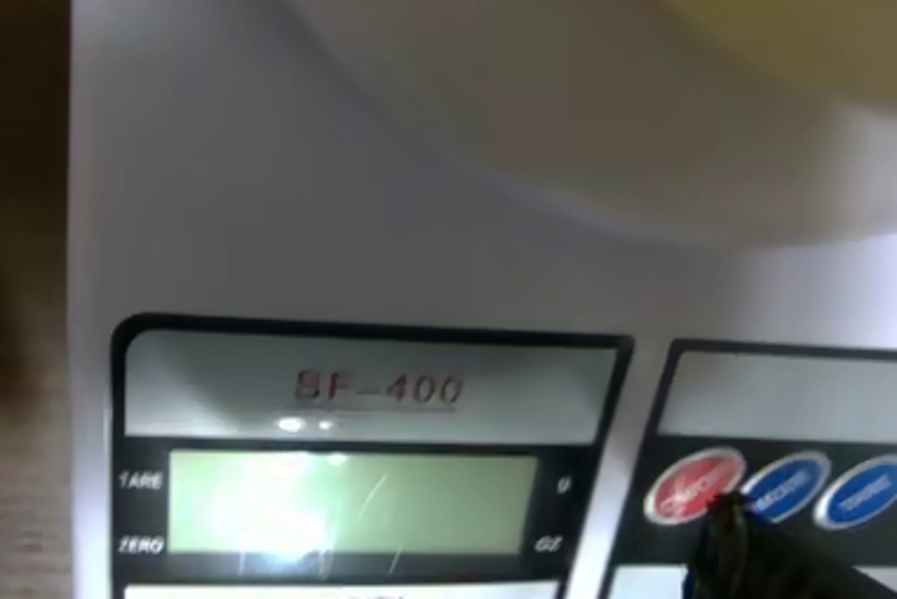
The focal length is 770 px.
Q: Which way, and how far, should the hand shift sideways to be centered on the red button at <693, 489>?
A: 0.052 m to the right
Q: How far apart sideways are the gripper tips and the scale at <367, 259>, and in what direction?
A: 0.003 m to the right
Q: How much approach distance remains between the fingertips and the display at <339, 501>?
A: 0.011 m
